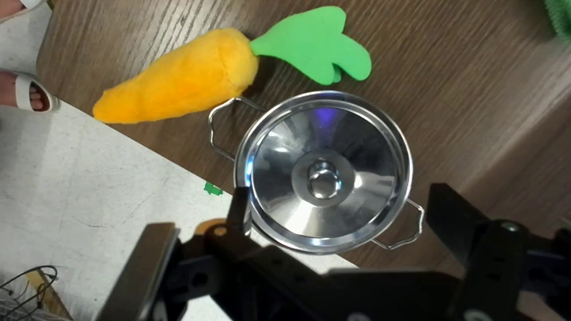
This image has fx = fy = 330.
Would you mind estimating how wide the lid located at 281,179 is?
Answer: Around 10.2 centimeters across.
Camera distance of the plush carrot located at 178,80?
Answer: Looks like 17.3 centimeters.
